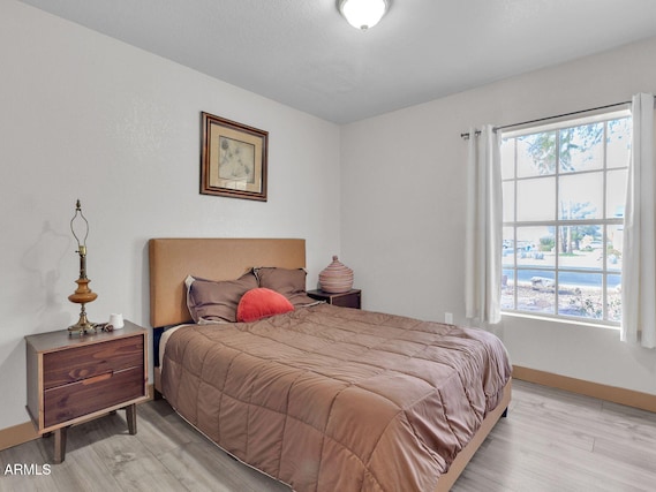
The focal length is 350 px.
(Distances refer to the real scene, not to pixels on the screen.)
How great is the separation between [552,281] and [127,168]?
11.5ft

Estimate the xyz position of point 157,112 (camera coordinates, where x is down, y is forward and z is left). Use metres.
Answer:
(-1.04, 2.72, 1.32)

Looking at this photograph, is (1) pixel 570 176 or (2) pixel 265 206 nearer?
(1) pixel 570 176

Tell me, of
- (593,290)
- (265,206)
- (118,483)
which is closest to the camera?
(118,483)

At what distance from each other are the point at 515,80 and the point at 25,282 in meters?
3.94

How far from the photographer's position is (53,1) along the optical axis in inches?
83.4

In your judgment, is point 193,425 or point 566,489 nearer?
point 566,489

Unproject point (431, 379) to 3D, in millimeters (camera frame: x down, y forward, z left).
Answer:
(602, 1550, -469)

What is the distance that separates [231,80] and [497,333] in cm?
329

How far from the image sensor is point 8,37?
2.09m

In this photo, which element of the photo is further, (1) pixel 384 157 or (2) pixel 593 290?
(1) pixel 384 157

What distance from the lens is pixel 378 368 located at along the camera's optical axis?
5.48 ft

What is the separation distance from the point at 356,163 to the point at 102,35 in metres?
2.63

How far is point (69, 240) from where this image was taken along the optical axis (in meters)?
2.31

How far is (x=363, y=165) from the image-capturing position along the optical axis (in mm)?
4115

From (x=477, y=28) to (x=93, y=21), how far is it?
2531mm

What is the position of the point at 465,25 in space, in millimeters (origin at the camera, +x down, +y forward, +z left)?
(-1457, 2270, -910)

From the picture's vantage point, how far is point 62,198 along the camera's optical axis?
2.28 metres

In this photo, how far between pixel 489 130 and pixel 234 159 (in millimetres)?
2298

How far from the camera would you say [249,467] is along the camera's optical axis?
1799 millimetres

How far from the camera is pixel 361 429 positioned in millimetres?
1275

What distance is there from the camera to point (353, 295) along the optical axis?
3920mm

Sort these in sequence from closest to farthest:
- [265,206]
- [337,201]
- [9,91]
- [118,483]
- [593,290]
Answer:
[118,483], [9,91], [593,290], [265,206], [337,201]
